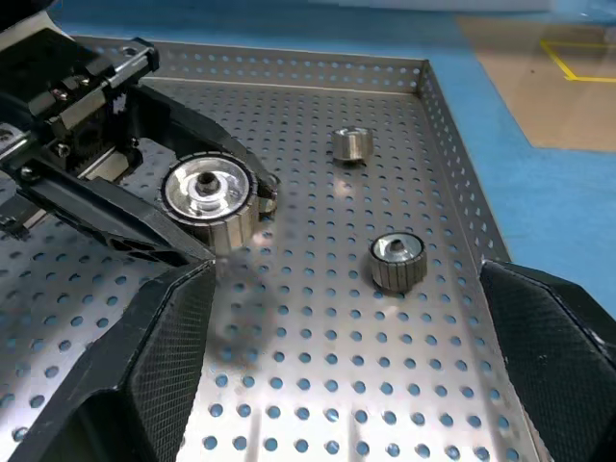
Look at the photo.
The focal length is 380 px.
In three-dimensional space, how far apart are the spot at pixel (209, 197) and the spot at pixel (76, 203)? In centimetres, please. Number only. 4.9
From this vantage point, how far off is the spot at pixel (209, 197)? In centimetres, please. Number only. 15.4
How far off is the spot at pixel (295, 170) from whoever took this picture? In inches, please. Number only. 13.0
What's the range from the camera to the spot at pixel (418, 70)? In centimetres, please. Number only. 41.8
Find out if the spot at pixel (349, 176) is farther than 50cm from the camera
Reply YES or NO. NO
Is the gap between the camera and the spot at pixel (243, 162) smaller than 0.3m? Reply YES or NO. YES
